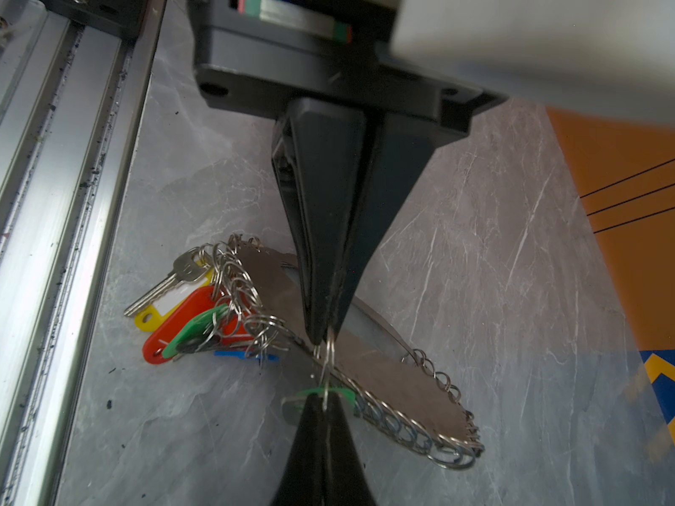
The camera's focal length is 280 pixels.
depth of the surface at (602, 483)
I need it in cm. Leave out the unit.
32.6
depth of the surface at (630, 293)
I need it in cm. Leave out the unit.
52.9
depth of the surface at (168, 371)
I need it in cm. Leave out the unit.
15.6
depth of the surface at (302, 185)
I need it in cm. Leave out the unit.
8.2
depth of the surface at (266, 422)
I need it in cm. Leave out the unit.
17.4
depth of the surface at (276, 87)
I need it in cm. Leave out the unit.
7.2
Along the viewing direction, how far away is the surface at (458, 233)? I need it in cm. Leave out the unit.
33.2
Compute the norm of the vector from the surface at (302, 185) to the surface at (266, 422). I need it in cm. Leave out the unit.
15.0
